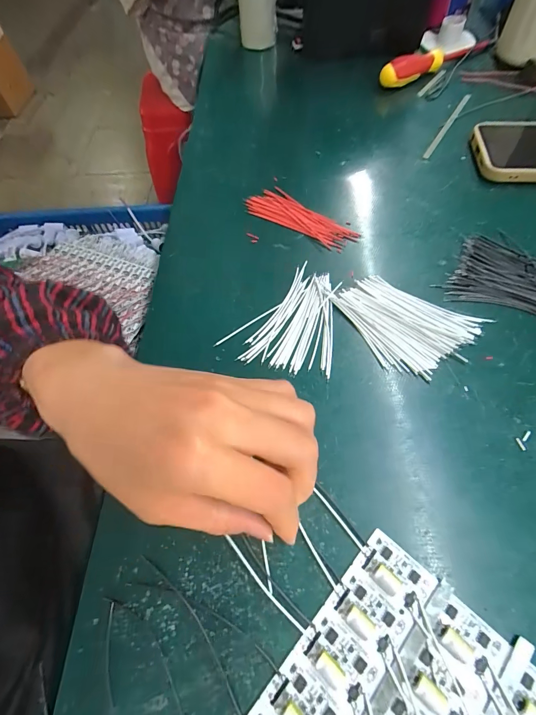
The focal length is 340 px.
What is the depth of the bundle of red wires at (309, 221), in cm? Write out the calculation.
Edges: (252, 196), (355, 241)
Real span across the line of sight ~ 9.9 cm
Apparent span = sqrt((355 - 252)**2 + (241 - 196)**2) = 112 px
Distance from the camera = focal length * real span / apparent span = 340 * 9.9 / 112 = 30.1 cm
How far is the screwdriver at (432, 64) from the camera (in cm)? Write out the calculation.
Edges: (379, 85), (487, 40)
Real span across the line of sight ~ 14.0 cm
Apparent span = sqrt((487 - 379)**2 + (85 - 40)**2) = 117 px
Distance from the camera = focal length * real span / apparent span = 340 * 14.0 / 117 = 40.7 cm
